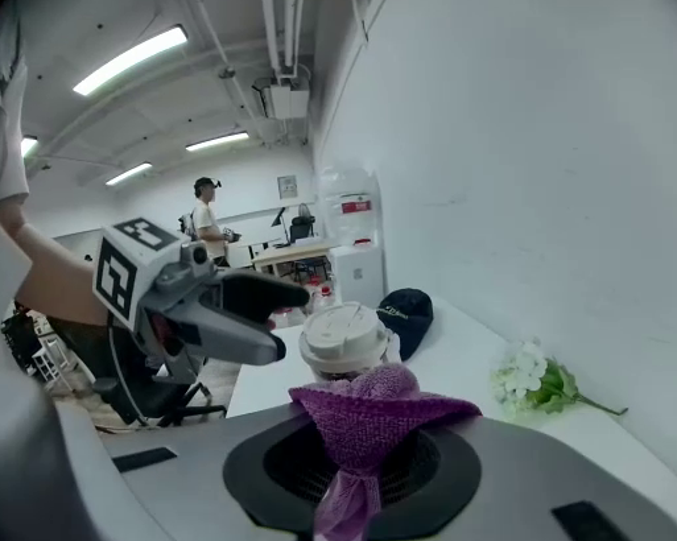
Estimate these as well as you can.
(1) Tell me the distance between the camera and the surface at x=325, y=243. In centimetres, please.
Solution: 239.6 cm
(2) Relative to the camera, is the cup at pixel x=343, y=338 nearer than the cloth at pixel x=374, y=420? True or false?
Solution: false
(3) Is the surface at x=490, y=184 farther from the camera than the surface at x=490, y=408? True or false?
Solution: true
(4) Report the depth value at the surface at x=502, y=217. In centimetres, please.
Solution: 37.8 cm
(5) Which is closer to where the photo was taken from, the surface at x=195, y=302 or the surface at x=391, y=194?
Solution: the surface at x=195, y=302
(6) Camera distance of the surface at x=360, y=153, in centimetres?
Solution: 133.5 cm
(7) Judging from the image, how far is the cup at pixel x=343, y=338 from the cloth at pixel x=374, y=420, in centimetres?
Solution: 11.3 cm
